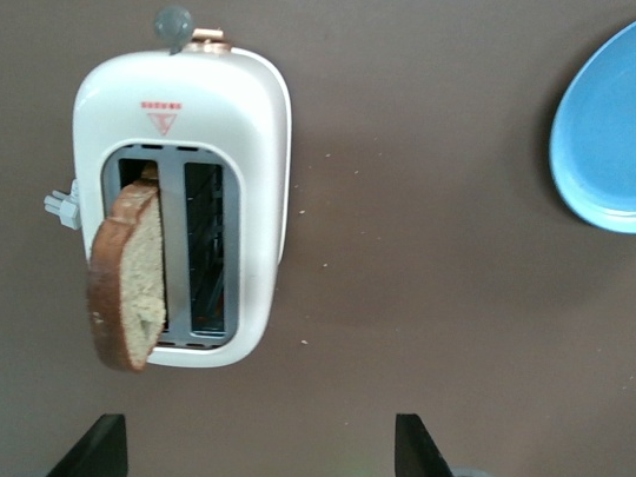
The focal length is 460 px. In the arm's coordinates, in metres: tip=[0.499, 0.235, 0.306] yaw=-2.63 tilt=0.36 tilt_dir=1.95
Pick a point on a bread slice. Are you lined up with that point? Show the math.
Bread slice: pixel (126, 280)
Going straight down, the gripper lands at: (294, 175)
Error right in the image ≈ -0.085 m
Error up in the image ≈ 0.004 m
Image right, in the arm's axes = (cos(yaw), sin(yaw)) = (cos(-2.63), sin(-2.63)) = (-0.872, -0.490)
Image up, in the arm's axes = (-sin(yaw), cos(yaw)) = (0.490, -0.872)
Move = error right × image right + error up × image up = -0.085 × (-0.872, -0.490) + 0.004 × (0.490, -0.872) = (0.076, 0.038) m
Target = tip + move = (0.499, 0.235) + (0.076, 0.038) = (0.575, 0.273) m
Length of the move = √(0.076² + 0.038²) = 0.085 m
Lined up (within 0.02 m)? 0.085 ≥ 0.02, so no
